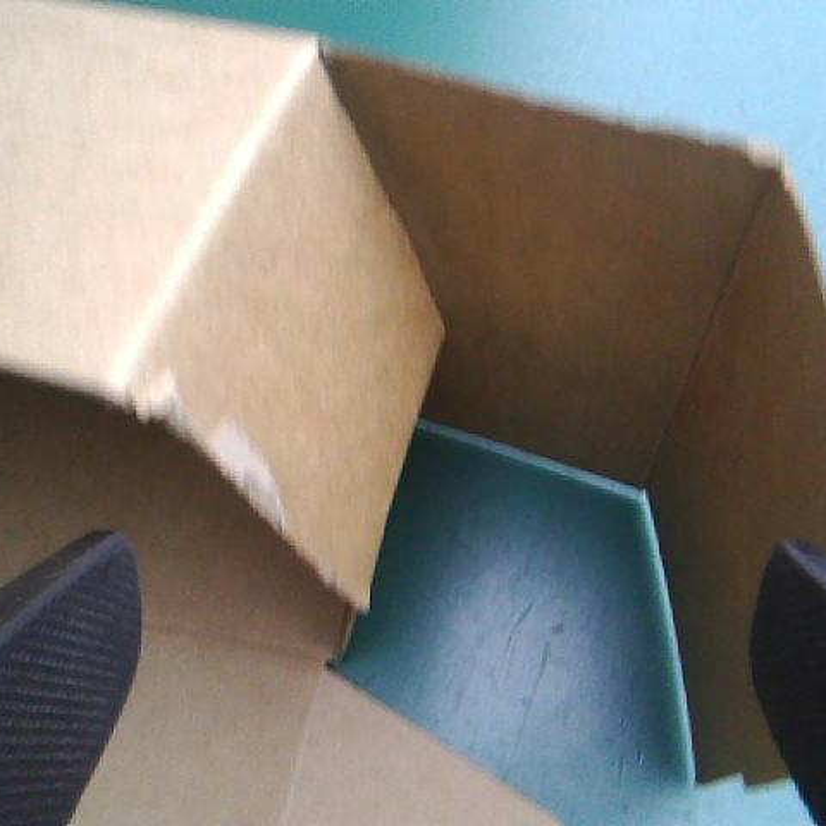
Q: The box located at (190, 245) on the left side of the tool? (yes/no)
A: Yes
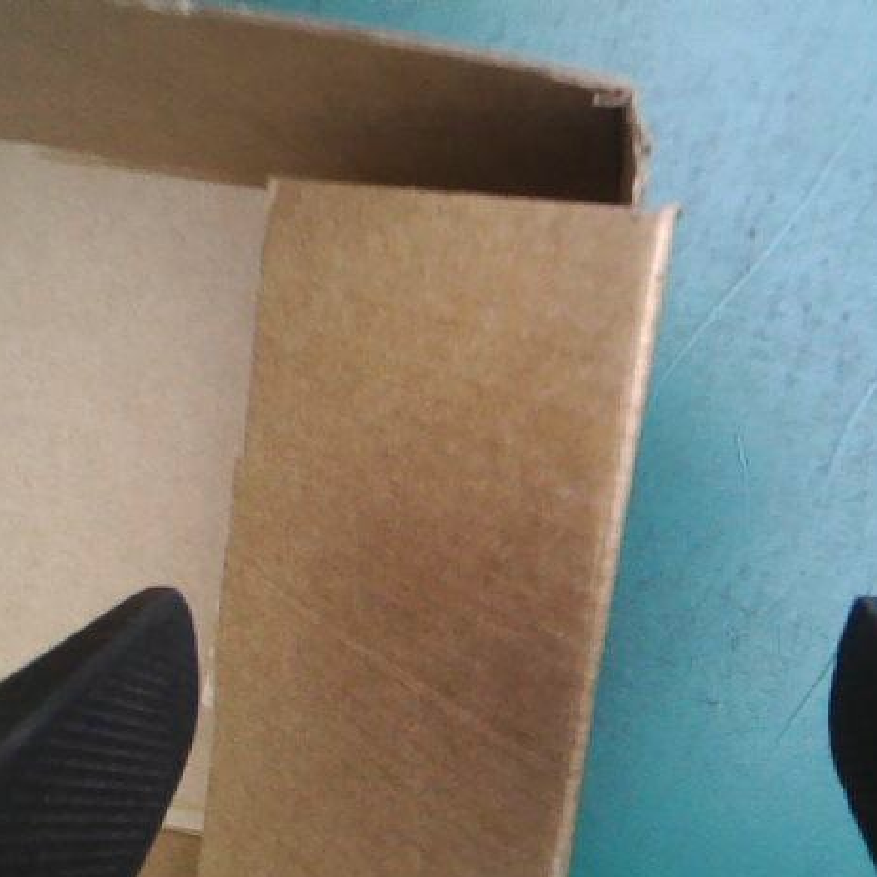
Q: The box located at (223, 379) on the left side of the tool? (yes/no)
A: Yes
